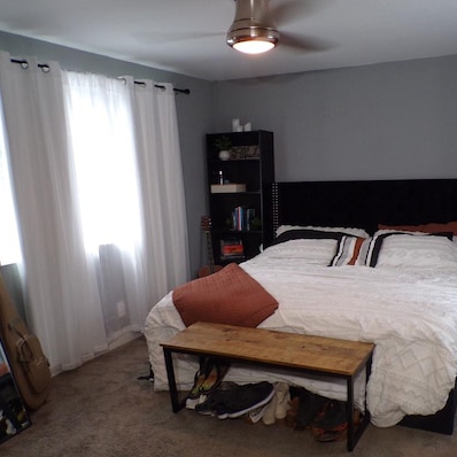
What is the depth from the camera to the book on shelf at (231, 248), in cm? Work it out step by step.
Edges: (220, 249), (243, 249)
True size parallel to the image plane: about 24.2 cm
Size in pixels = 243 - 220 = 23 px
Focal length: about 470 px
Depth = focal length * true size / size in pixels = 470 * 24.2 / 23 = 494.5 cm
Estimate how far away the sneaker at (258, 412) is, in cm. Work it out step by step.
Edges: (245, 418), (272, 402)
True size parallel to the image plane: about 16.8 cm
Size in pixels = sqrt((272 - 245)^2 + (418 - 402)^2) = 31 px
Depth = focal length * true size / size in pixels = 470 * 16.8 / 31 = 254.7 cm
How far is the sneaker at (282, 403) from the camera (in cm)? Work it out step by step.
Edges: (281, 382), (281, 419)
True size parallel to the image plane: about 20.2 cm
Size in pixels = 419 - 382 = 37 px
Depth = focal length * true size / size in pixels = 470 * 20.2 / 37 = 256.6 cm
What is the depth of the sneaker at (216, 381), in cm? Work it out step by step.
Edges: (200, 392), (228, 365)
True size parallel to the image plane: about 21.7 cm
Size in pixels = sqrt((228 - 200)^2 + (392 - 365)^2) = 39 px
Depth = focal length * true size / size in pixels = 470 * 21.7 / 39 = 261.5 cm
